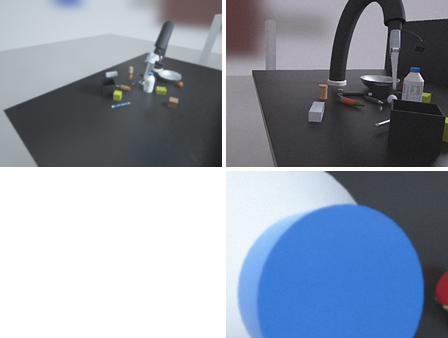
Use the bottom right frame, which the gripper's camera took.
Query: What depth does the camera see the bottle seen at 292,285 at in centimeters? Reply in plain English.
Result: Maybe 6.0cm.
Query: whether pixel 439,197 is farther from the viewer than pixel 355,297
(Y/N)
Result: Y
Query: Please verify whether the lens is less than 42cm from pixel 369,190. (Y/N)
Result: Y
